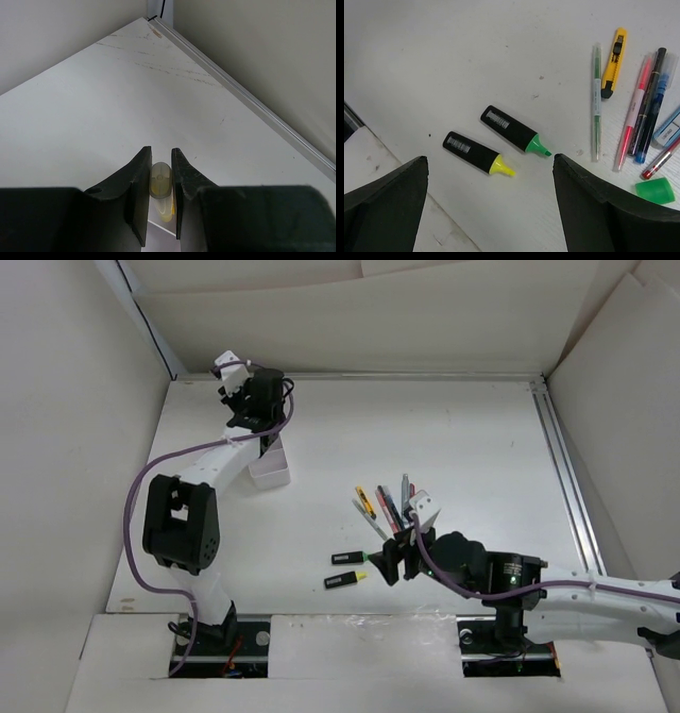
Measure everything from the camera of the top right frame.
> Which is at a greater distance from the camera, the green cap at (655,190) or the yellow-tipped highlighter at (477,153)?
The yellow-tipped highlighter.
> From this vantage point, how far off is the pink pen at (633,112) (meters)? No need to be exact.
0.31 meters.
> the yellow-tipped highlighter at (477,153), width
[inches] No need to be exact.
1 inch.
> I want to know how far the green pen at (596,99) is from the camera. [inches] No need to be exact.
13 inches.
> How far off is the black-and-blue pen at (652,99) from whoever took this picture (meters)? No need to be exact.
0.31 meters.
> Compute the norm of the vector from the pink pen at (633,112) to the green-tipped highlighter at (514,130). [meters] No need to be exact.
0.14 meters.
